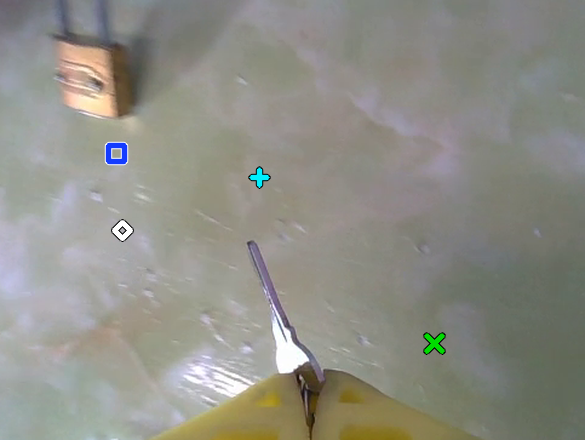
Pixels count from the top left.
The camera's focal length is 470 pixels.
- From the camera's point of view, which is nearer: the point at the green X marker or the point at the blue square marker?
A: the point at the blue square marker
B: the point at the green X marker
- B
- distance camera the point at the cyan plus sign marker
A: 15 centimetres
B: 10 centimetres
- A
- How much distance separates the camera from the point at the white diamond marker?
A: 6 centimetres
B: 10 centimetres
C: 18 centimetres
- C
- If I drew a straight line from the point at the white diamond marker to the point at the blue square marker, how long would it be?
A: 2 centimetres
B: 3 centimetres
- B
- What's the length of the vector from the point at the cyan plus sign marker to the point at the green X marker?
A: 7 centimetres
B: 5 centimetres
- A
